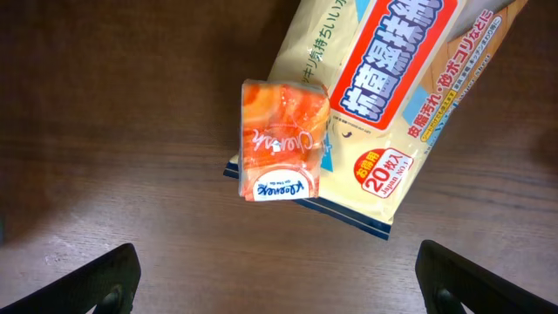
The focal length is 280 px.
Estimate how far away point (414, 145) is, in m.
0.189
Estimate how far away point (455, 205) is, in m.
0.229
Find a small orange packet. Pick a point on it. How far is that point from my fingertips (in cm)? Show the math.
Where the fingertips would meet: pixel (276, 257), depth ≈ 9.5 cm
Small orange packet: pixel (283, 139), depth ≈ 17.1 cm
Forward = object depth − fingertip depth = 17.1 − 9.5 = 7.6 cm
Right of the fingertips ≈ 0.3 cm
Down from the fingertips ≈ -4.5 cm
Total distance = √(forward² + right² + down²) = √(7.6² + 0.3² + (-4.5)²) = 8.8 cm
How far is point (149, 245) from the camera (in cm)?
25.2
